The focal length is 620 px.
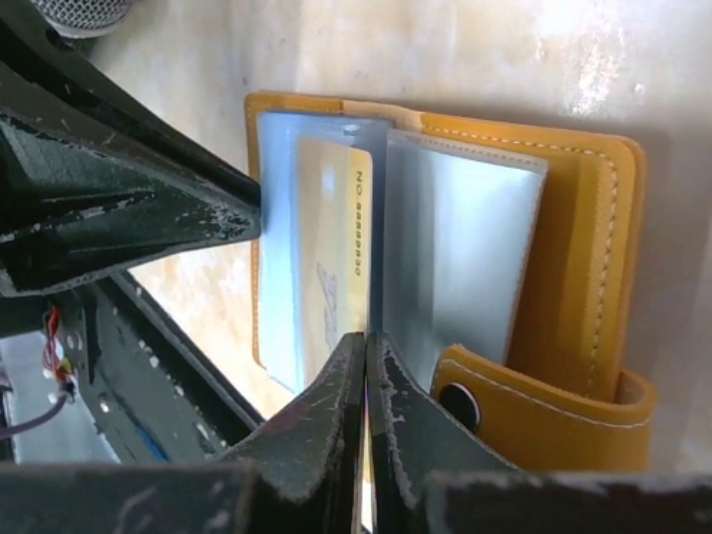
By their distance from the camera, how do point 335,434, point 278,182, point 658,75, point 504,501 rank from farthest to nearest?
point 278,182 > point 658,75 > point 335,434 > point 504,501

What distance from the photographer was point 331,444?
0.272 ft

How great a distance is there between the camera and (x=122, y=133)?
19.6 cm

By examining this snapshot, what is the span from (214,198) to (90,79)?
5.2 cm

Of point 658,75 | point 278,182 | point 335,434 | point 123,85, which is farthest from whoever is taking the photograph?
point 123,85

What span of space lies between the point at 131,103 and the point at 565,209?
0.14 m

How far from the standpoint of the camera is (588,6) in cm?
11.8

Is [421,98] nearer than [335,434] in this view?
No

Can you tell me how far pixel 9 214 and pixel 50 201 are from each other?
0.040 ft

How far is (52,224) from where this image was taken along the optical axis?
0.627 ft

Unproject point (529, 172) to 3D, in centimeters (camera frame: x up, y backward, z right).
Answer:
(1.8, -11.6, 3.3)

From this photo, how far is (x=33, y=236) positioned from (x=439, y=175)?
0.13 meters

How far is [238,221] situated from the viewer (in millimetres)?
204

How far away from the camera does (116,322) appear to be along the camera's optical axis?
15.90 inches

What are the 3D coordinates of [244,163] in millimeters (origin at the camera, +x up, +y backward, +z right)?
(39, -236, -42)

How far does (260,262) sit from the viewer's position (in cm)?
21.7

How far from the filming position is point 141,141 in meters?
0.20

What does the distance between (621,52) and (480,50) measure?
0.04m

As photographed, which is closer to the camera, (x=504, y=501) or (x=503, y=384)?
(x=504, y=501)

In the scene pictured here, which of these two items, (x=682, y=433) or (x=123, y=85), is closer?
(x=682, y=433)

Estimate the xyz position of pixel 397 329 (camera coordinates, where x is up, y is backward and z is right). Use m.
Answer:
(-0.016, -0.162, 0.011)

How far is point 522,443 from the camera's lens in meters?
0.11

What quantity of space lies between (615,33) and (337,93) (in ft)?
0.29
